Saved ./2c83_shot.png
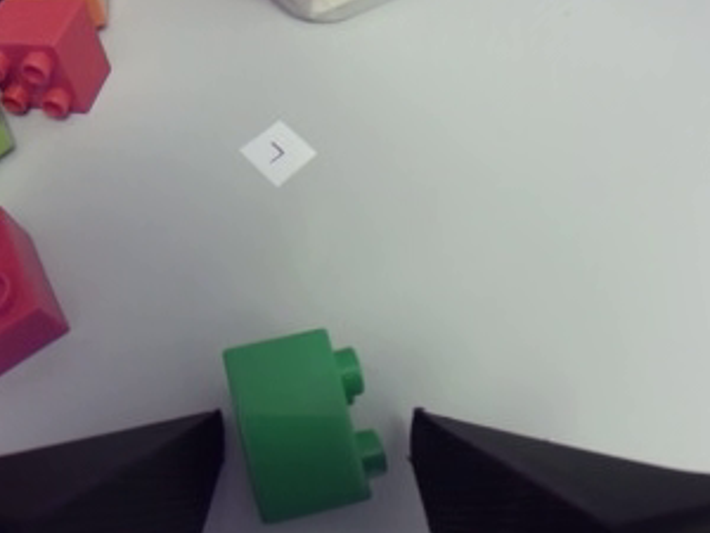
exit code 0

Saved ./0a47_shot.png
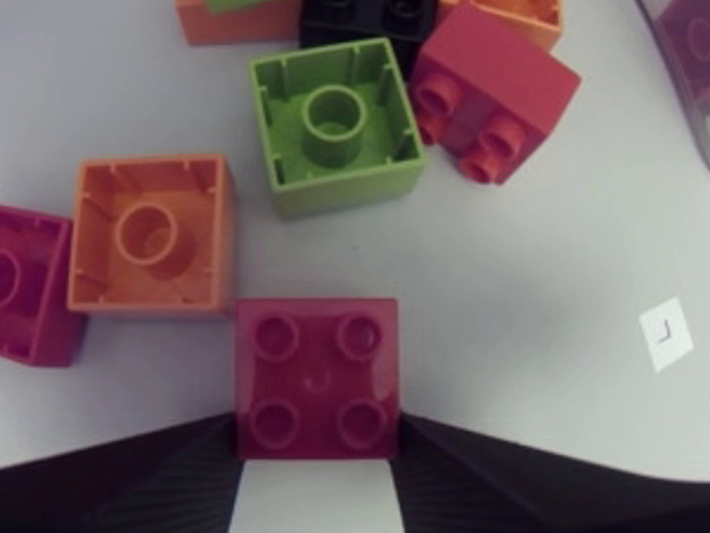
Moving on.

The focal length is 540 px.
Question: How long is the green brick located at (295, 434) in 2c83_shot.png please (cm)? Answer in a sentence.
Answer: The estimated length of the green brick located at (295, 434) in 2c83_shot.png is 3.1 cm.

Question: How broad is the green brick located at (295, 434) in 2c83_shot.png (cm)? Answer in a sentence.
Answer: Width-wise, the green brick located at (295, 434) in 2c83_shot.png comes in at 1.9 cm.

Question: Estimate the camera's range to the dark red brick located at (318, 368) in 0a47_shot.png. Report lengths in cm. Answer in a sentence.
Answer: The z-distance from the camera to the dark red brick located at (318, 368) in 0a47_shot.png is 9.9 cm.

